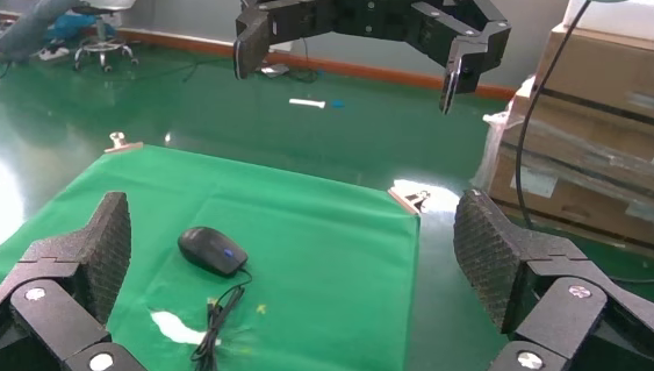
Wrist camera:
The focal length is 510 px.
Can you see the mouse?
Yep
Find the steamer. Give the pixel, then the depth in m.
I don't see the steamer anywhere in the frame.
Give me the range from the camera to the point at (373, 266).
~0.74 m
